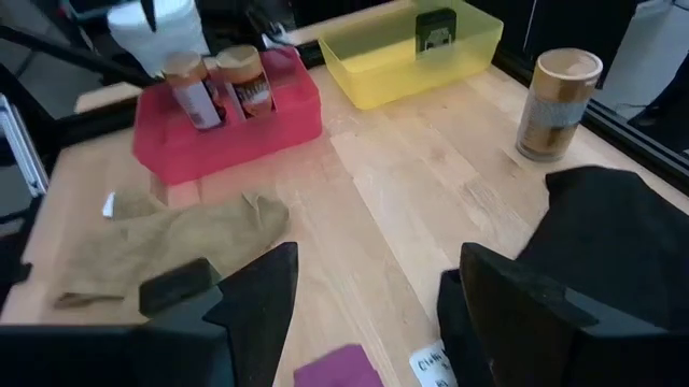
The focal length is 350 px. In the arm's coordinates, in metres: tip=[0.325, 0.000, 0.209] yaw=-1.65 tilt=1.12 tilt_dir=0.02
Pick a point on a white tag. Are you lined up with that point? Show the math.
White tag: at (429, 361)
Where the gripper would land if lowered straight down: below the picture
Gap right in the picture ~ 0.013 m
Gap up in the picture ~ 0.035 m
Picture right, in the arm's axes = (cos(yaw), sin(yaw)) = (cos(-1.65), sin(-1.65)) = (-0.079, -0.997)
Picture up, in the arm's axes = (-sin(yaw), cos(yaw)) = (0.997, -0.079)
Move = gap right * picture right + gap up * picture up = 0.013 * (-0.079, -0.997) + 0.035 * (0.997, -0.079) = (0.034, -0.016) m
New position = tip + move = (0.325, 0.000) + (0.034, -0.016) = (0.359, -0.016) m
Length of the move = sqrt(0.034**2 + (-0.016)**2) = 0.038 m
Lined up (within 0.02 m)? 0.038 >= 0.02, so no
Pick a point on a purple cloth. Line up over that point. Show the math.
Purple cloth: at (342, 370)
Where the gripper would land if lowered straight down: below the picture
Gap right in the picture ~ -0.054 m
Gap up in the picture ~ 0.026 m
Picture right, in the arm's axes = (cos(yaw), sin(yaw)) = (cos(-1.65), sin(-1.65)) = (-0.079, -0.997)
Picture up, in the arm's axes = (-sin(yaw), cos(yaw)) = (0.997, -0.079)
Move = gap right * picture right + gap up * picture up = -0.054 * (-0.079, -0.997) + 0.026 * (0.997, -0.079) = (0.030, 0.052) m
New position = tip + move = (0.325, 0.000) + (0.030, 0.052) = (0.355, 0.052) m
Length of the move = sqrt(0.030**2 + 0.052**2) = 0.060 m
Lined up before moving (within 0.02 m)? 0.060 >= 0.02, so no
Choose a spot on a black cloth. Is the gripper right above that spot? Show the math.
Black cloth: at (608, 243)
Where the gripper would land if lowered straight down: below the picture
Gap right in the picture ~ 0.176 m
Gap up in the picture ~ 0.108 m
Picture right, in the arm's axes = (cos(yaw), sin(yaw)) = (cos(-1.65), sin(-1.65)) = (-0.079, -0.997)
Picture up, in the arm's axes = (-sin(yaw), cos(yaw)) = (0.997, -0.079)
Move = gap right * picture right + gap up * picture up = 0.176 * (-0.079, -0.997) + 0.108 * (0.997, -0.079) = (0.094, -0.184) m
New position = tip + move = (0.325, 0.000) + (0.094, -0.184) = (0.419, -0.184) m
Length of the move = sqrt(0.094**2 + (-0.184)**2) = 0.207 m
Lined up (within 0.02 m)? 0.207 >= 0.02, so no
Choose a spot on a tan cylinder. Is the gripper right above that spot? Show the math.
Tan cylinder: at (567, 70)
Where the gripper would land if lowered straight down: below the picture
Gap right in the picture ~ 0.192 m
Gap up in the picture ~ 0.269 m
Picture right, in the arm's axes = (cos(yaw), sin(yaw)) = (cos(-1.65), sin(-1.65)) = (-0.079, -0.997)
Picture up, in the arm's axes = (-sin(yaw), cos(yaw)) = (0.997, -0.079)
Move = gap right * picture right + gap up * picture up = 0.192 * (-0.079, -0.997) + 0.269 * (0.997, -0.079) = (0.253, -0.213) m
New position = tip + move = (0.325, 0.000) + (0.253, -0.213) = (0.578, -0.213) m
Length of the move = sqrt(0.253**2 + (-0.213)**2) = 0.331 m
Lined up (within 0.02 m)? 0.331 >= 0.02, so no
